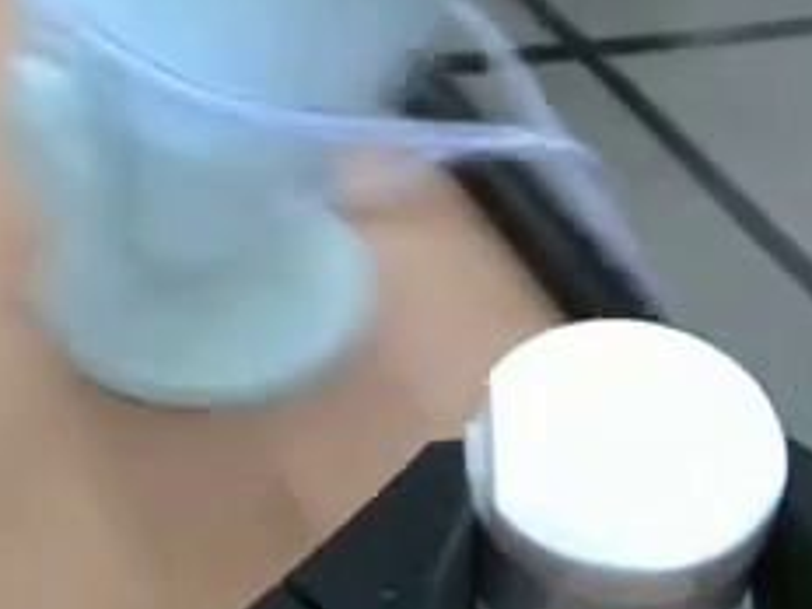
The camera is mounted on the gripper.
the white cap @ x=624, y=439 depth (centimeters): 9.7
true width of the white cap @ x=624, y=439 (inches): 1.0
